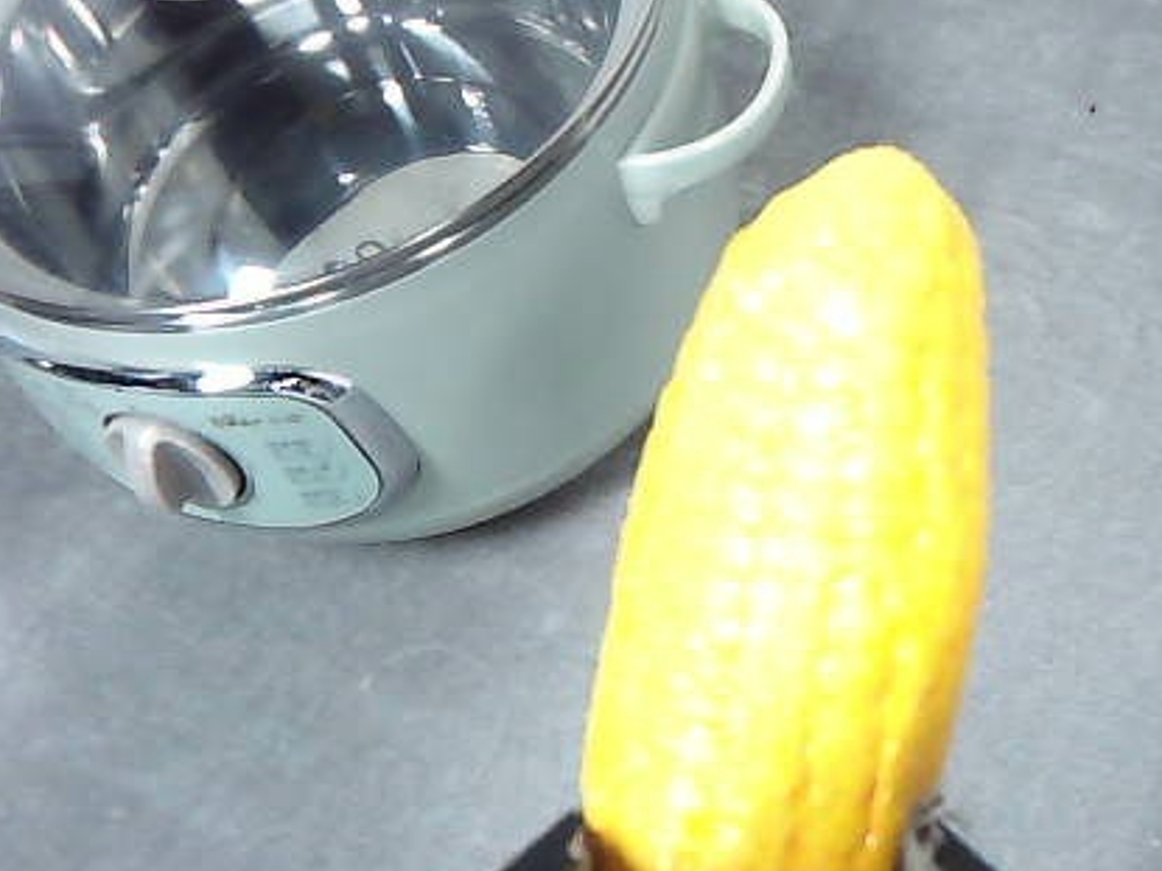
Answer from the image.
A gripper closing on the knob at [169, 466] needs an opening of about 0.039 m.
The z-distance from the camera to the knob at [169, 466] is 0.363 m.
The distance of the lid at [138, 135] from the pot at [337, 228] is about 0.072 m.
